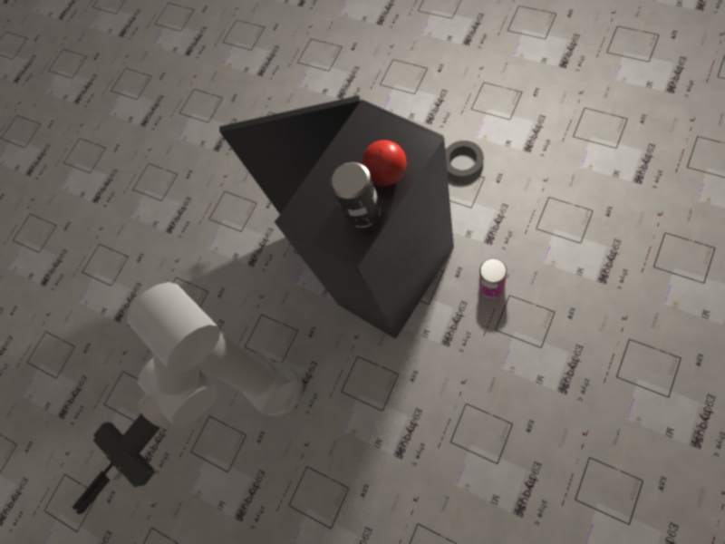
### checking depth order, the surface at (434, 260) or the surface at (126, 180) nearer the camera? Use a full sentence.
Weighing the surface at (434, 260) against the surface at (126, 180) for camera distance, the nearer is the surface at (434, 260).

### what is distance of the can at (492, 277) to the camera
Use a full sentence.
The distance between the lens and the can at (492, 277) is 1.37 metres.

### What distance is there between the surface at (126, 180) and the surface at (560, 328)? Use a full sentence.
The surface at (560, 328) lies at a distance from the surface at (126, 180) of about 1.39 metres.

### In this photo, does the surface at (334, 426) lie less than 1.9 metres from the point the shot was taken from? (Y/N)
Y

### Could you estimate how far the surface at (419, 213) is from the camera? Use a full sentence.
The z-distance from the camera to the surface at (419, 213) is 1.15 metres.

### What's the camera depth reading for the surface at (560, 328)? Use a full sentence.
Seen from the camera, the surface at (560, 328) lies at a depth of 1.42 metres.

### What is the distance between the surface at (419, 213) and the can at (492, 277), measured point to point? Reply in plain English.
Straight-line distance, the surface at (419, 213) to the can at (492, 277): 0.33 metres.

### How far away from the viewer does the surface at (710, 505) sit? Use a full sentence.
The distance from the camera to the surface at (710, 505) is 1.24 metres.

